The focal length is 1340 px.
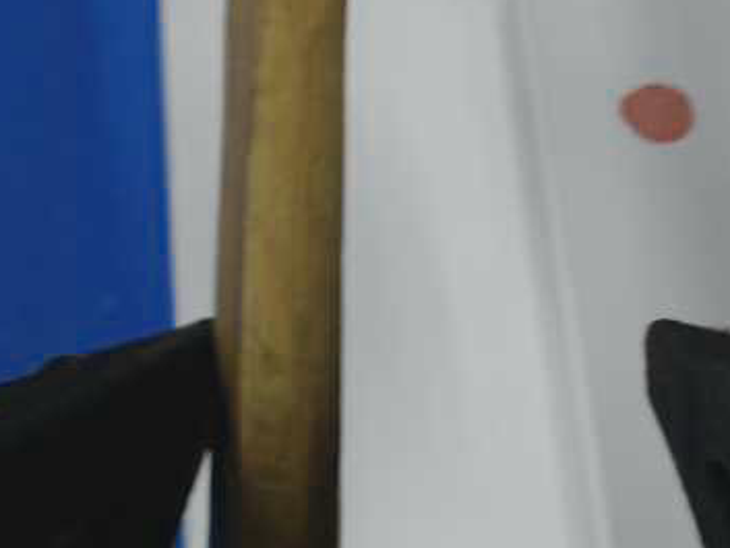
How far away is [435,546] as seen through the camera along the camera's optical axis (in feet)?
0.988

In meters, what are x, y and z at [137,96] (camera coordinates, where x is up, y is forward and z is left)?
(0.042, 0.326, 0.054)

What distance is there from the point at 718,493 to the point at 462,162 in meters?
0.207

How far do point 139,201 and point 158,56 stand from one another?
0.039m

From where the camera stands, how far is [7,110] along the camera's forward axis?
0.325 meters

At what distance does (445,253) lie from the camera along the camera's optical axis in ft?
1.062

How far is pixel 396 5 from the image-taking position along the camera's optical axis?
350 mm

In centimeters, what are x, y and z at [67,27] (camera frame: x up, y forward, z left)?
(6.0, 33.4, 7.2)

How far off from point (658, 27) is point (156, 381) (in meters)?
0.230

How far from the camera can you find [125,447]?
0.117 meters

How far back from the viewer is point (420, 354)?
31.7 cm

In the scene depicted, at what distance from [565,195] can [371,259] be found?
1.96 inches

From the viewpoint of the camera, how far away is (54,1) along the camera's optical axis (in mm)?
337

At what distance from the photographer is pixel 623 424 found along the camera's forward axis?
0.930 feet

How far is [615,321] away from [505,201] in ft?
0.157

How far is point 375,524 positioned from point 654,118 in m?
0.114

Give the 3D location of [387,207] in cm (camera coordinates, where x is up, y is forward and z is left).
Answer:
(1.6, 32.8, -0.6)

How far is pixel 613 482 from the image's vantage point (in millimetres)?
280

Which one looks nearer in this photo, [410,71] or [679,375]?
[679,375]

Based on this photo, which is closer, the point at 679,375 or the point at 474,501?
the point at 679,375
